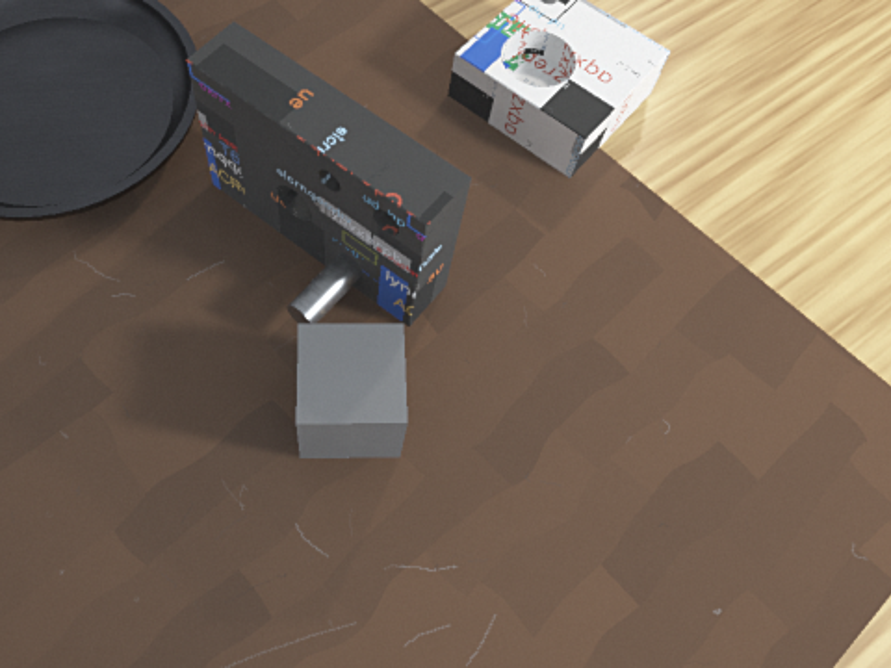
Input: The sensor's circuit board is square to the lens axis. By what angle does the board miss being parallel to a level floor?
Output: 27 deg
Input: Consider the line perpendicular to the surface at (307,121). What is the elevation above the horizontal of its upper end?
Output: 90 deg
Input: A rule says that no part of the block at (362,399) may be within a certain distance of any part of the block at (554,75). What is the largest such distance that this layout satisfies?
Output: 12.5 centimeters
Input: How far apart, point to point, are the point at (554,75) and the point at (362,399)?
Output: 19.8 centimeters
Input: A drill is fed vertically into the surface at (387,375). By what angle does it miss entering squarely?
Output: 0 deg
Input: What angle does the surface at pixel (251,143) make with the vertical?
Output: 0 deg
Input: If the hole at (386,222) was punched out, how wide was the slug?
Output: 1.2 centimeters
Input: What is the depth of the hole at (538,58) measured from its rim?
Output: 1.5 centimeters
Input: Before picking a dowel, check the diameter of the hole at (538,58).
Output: 3.4 centimeters
